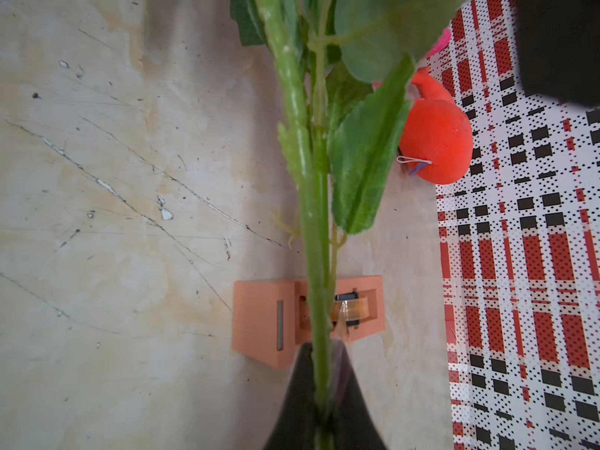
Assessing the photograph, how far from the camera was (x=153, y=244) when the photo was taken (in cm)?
16.6

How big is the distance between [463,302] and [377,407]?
11.51 inches

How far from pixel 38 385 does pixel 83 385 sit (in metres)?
0.016

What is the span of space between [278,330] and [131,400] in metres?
0.088

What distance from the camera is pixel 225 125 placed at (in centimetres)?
20.8

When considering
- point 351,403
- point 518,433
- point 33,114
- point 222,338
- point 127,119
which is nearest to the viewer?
point 351,403

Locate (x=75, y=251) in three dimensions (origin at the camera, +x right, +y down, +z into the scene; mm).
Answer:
(-118, 13, 144)

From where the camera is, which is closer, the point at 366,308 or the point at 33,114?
the point at 33,114

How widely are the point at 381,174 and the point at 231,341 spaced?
0.166 metres

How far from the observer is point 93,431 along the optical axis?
140 millimetres

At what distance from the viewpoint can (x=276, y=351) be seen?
0.495ft

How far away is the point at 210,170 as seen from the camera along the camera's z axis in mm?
195

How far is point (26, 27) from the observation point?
14.2 cm

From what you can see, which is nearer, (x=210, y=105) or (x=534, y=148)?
(x=210, y=105)

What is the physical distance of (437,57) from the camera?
22.33 inches

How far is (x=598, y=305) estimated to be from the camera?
0.324 m

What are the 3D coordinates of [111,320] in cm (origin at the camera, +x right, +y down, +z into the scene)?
(-10.4, 4.9, 15.0)
